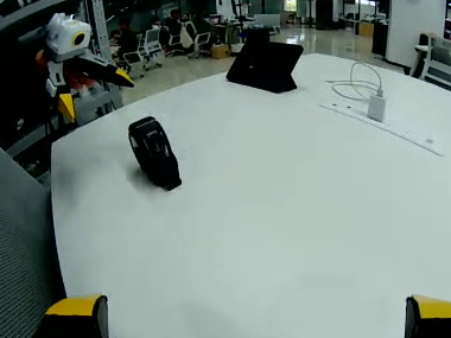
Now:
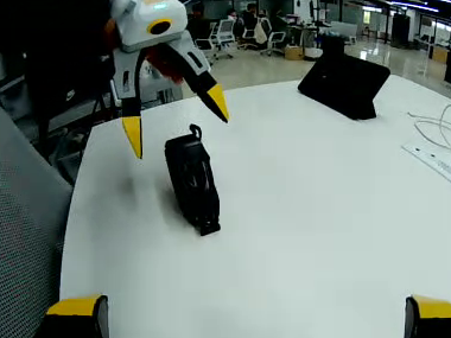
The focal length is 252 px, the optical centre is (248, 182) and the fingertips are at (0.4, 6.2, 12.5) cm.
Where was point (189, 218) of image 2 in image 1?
[156, 181]
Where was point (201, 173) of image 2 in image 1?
[161, 140]
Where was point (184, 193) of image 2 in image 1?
[149, 161]
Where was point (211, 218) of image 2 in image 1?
[173, 176]
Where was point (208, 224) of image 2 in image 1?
[171, 181]
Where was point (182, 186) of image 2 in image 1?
[147, 155]
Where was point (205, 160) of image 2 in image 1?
[162, 131]
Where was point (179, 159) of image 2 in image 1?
[142, 134]
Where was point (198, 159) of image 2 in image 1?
[157, 130]
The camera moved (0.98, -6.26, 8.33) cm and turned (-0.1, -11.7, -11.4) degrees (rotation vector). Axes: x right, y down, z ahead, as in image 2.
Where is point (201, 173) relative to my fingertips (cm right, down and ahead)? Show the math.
In image 1: (161, 140)
Lens distortion: too large to triangulate
Depth by eye ≈ 26.1 cm
Right of the camera = (x - centre x) * depth / focal length = (201 - 248) * 26.1 / 252 = -4.9 cm
Down from the camera = (y - centre y) * depth / focal length = (173 - 182) * 26.1 / 252 = -0.9 cm
From the fingertips = (right, down, depth) - fingertips = (-4.9, -0.9, 26.1) - (0.4, 6.2, 12.5) = (-5.3, -7.1, 13.6) cm
If I closed now, would that point be between the fingertips? no
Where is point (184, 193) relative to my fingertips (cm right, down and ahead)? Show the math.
In image 1: (149, 161)
Lens distortion: too large to triangulate
Depth by eye ≈ 26.7 cm
Right of the camera ≈ -7.0 cm
Down from the camera ≈ 1.3 cm
From the fingertips = (right, down, depth) - fingertips = (-7.0, 1.3, 26.7) - (0.4, 6.2, 12.5) = (-7.4, -4.9, 14.2) cm
If I closed now, would that point be between the fingertips? no
